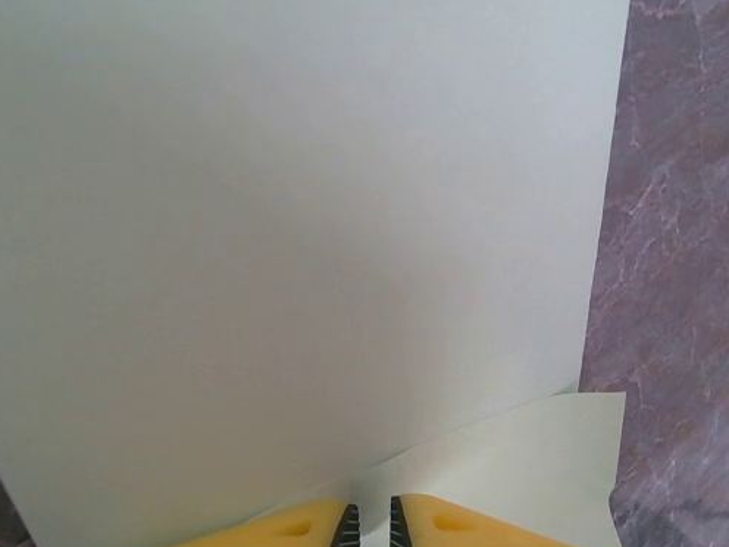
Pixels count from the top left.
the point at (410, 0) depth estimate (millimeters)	72
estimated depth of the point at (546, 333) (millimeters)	109
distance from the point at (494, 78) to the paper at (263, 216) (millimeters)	40
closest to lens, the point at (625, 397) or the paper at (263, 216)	paper at (263, 216)
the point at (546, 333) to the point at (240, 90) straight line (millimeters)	73
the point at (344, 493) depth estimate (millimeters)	89
